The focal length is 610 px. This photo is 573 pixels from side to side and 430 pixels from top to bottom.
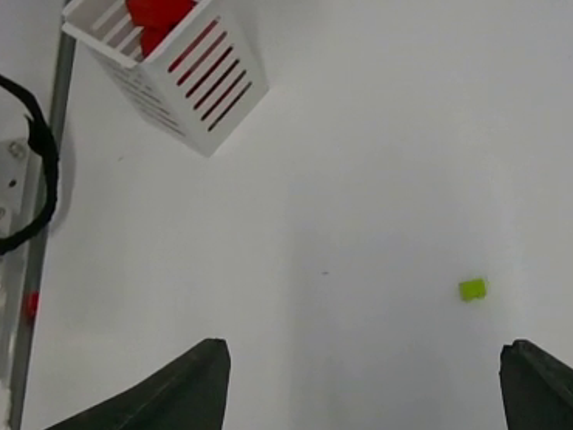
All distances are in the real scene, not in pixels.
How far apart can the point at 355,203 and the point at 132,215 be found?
16.7 centimetres

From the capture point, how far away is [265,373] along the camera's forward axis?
384 mm

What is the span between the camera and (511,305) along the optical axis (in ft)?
1.180

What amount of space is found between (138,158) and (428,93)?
0.743 feet

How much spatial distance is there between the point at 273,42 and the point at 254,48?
16 millimetres

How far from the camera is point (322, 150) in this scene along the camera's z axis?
1.480 ft

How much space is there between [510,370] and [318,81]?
378 millimetres

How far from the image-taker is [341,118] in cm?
45.9

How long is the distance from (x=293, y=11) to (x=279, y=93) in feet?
0.273

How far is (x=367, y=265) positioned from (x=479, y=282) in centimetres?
7.4

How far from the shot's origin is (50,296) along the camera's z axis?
45.7cm

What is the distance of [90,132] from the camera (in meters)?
0.520

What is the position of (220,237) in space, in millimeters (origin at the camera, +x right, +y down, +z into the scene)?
(-45, 16, 440)

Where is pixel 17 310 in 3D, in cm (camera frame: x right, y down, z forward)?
(-18.6, 6.7, 45.0)

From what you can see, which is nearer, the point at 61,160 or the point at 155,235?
the point at 155,235

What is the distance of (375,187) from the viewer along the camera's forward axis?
1.392ft

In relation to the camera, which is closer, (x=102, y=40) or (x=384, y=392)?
(x=384, y=392)

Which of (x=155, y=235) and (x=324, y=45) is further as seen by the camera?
(x=324, y=45)

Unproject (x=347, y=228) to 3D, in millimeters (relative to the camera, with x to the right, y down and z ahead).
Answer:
(42, 9, 416)

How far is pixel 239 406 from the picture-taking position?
1.245ft

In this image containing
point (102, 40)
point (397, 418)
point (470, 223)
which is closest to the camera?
point (397, 418)

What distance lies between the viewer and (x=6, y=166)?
505 millimetres

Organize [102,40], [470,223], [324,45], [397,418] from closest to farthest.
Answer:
[397,418] → [470,223] → [102,40] → [324,45]
